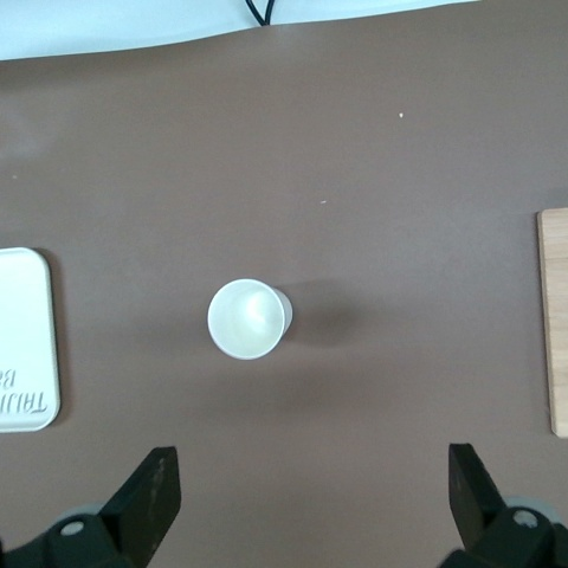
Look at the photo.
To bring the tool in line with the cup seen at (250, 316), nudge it left.
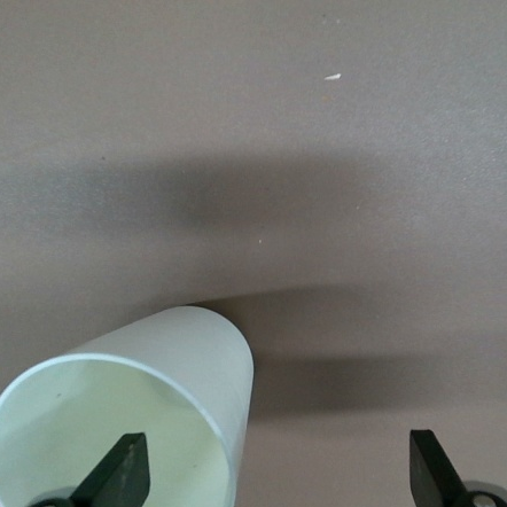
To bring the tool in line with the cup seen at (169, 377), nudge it left.
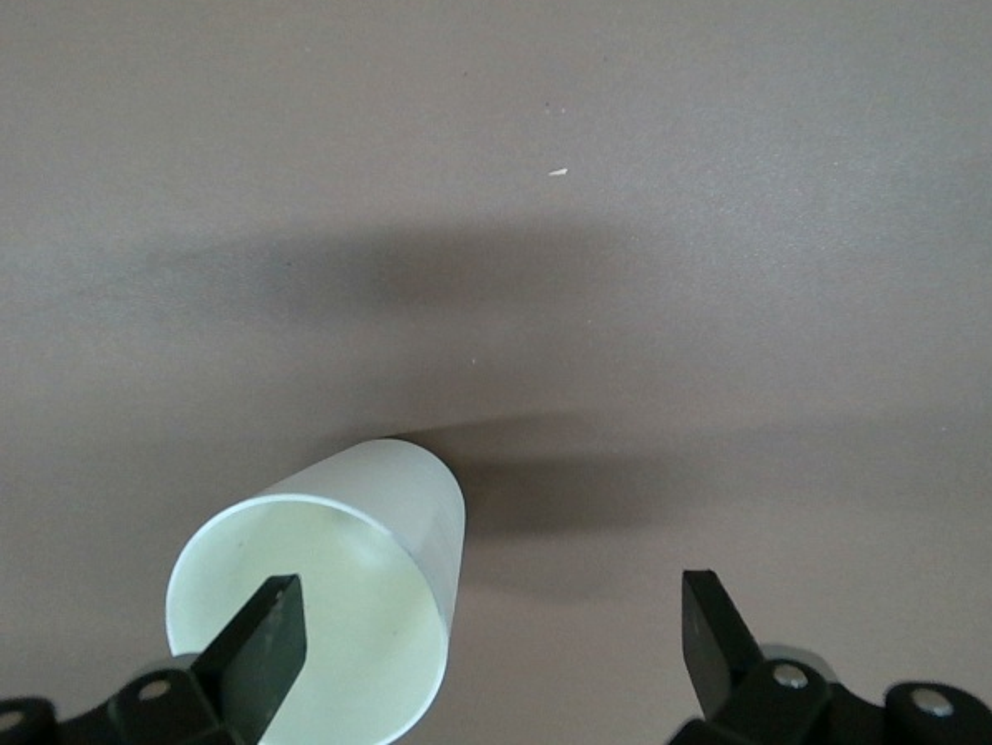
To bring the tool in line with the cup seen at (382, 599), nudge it left.
